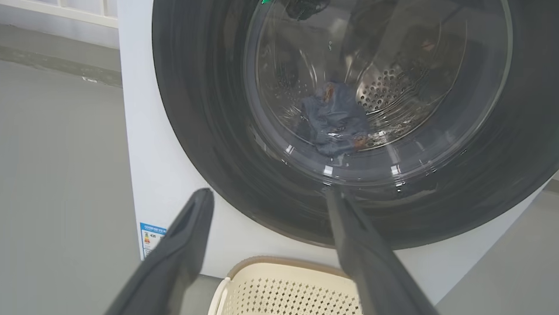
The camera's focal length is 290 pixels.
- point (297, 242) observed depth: 48 centimeters.
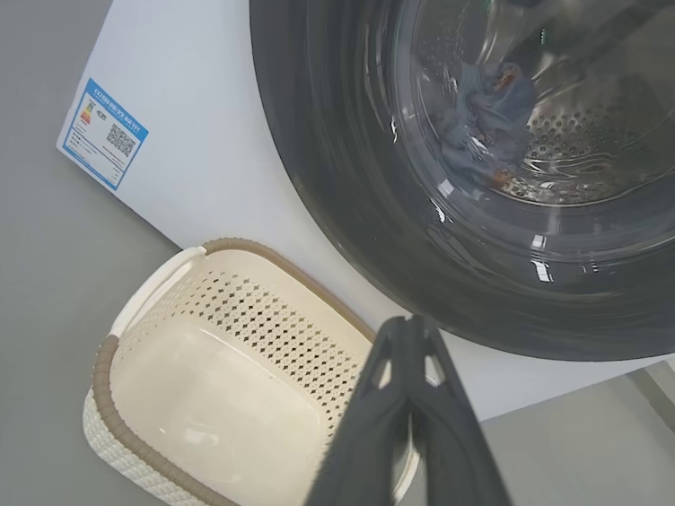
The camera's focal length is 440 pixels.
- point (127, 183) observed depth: 51 centimeters.
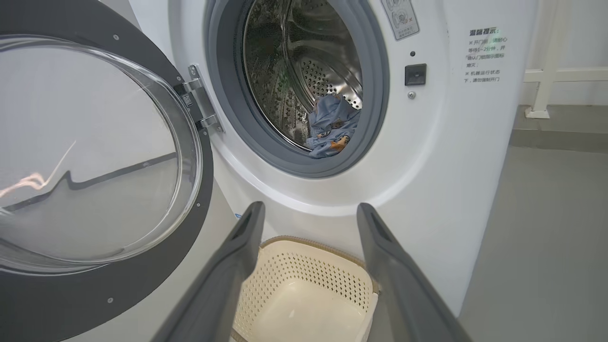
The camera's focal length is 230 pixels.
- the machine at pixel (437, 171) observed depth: 27 centimeters.
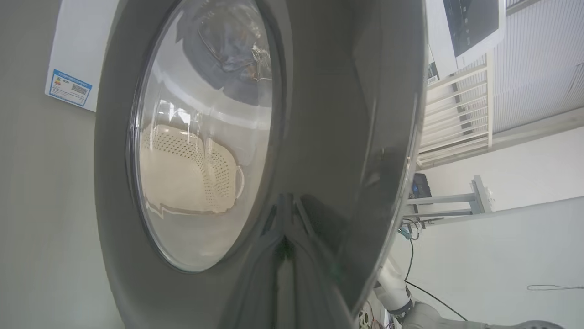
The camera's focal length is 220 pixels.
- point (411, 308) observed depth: 53 centimeters.
